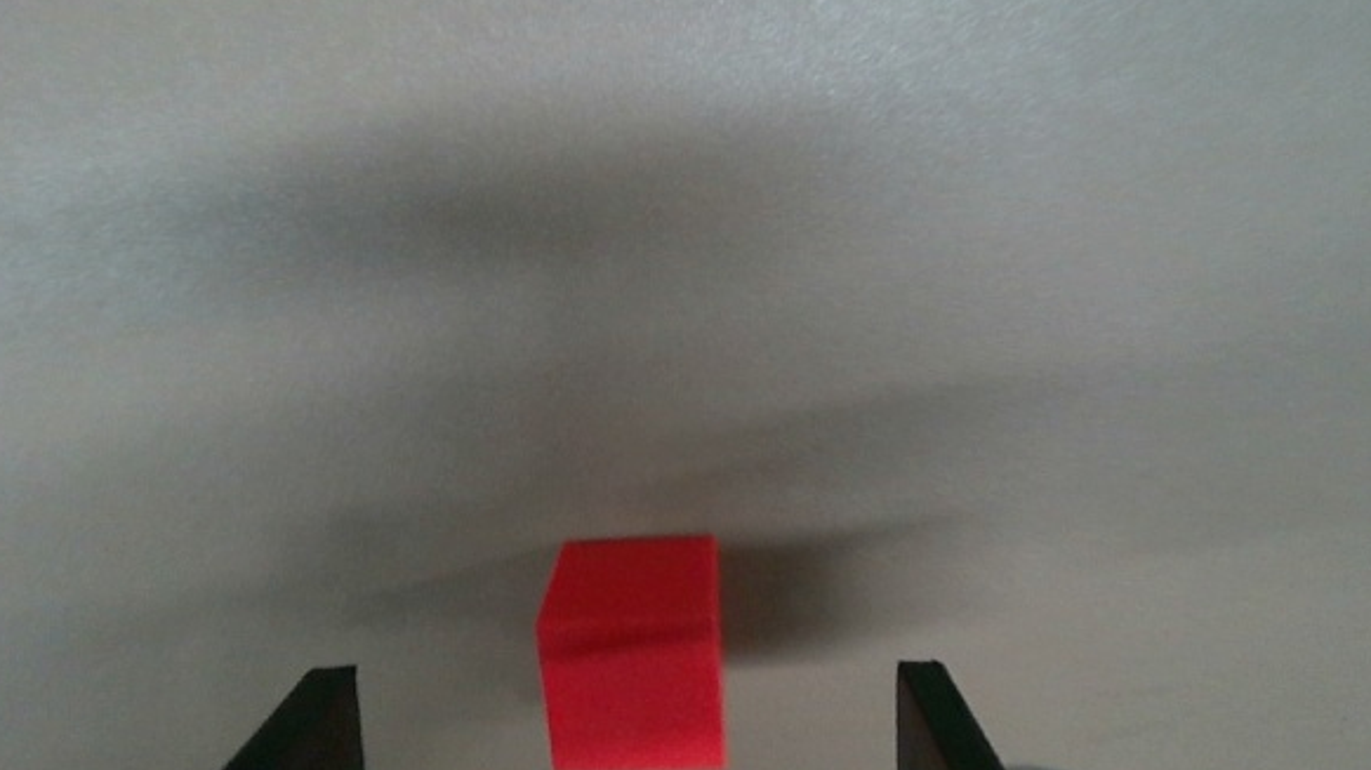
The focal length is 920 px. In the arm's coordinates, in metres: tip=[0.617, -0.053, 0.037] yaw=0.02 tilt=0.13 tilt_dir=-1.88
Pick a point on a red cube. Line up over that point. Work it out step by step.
Red cube: pixel (627, 625)
Going straight down, the gripper lands at: (632, 658)
Error right in the picture ≈ -0.001 m
Error up in the picture ≈ 0.005 m
Picture right, in the arm's axes = (cos(yaw), sin(yaw)) = (cos(0.02), sin(0.02)) = (1.000, 0.020)
Picture up, in the arm's axes = (-sin(yaw), cos(yaw)) = (-0.020, 1.000)
Move = error right × picture right + error up × picture up = -0.001 × (1.000, 0.020) + 0.005 × (-0.020, 1.000) = (-0.001, 0.005) m
Goal = tip + move = (0.617, -0.053) + (-0.001, 0.005) = (0.616, -0.048) m
Distance to move = √((-0.001)² + 0.005²) = 0.005 m
Lined up before the move (within 0.02 m)? 0.005 < 0.02, so yes
